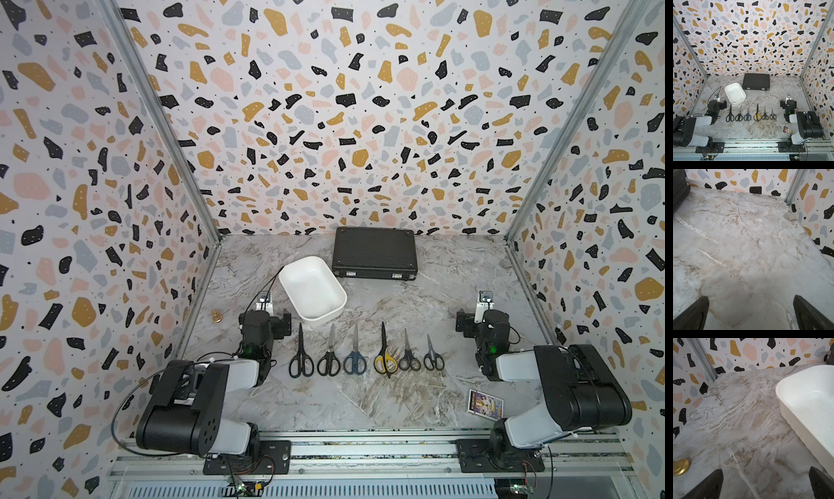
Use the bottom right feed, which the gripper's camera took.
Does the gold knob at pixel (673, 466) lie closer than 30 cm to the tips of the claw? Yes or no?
yes
